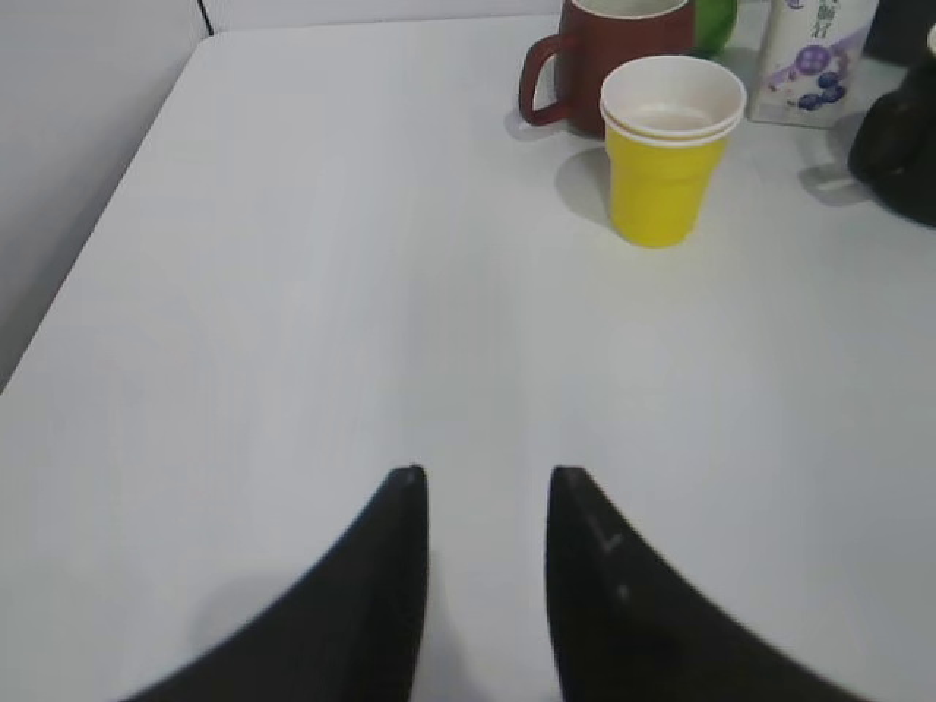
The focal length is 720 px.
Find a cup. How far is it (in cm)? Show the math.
Location: (664, 176)
Endpoints: (604, 122), (714, 170)
Size in pixels = sqrt((714 - 604)**2 + (170 - 122)**2) = 120 px
Real size ~ 6.2 cm
Depth = focal length * real size / size in pixels = 720 * 6.2 / 120 = 37.2 cm
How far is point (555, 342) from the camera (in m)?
0.36
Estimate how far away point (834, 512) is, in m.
0.29
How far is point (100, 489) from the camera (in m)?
0.32
